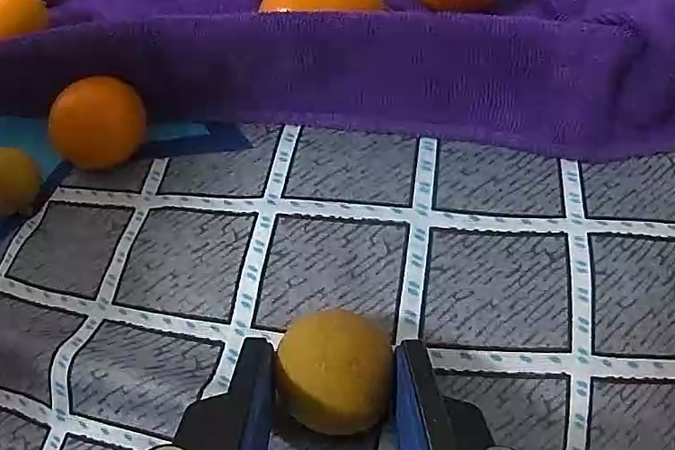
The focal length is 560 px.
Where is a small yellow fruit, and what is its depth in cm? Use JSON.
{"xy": [334, 370], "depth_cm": 10.8}
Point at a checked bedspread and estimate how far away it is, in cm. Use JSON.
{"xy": [638, 323], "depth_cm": 12.1}
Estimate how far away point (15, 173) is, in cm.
16.5
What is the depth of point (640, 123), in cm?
14.4
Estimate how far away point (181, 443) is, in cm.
8.4
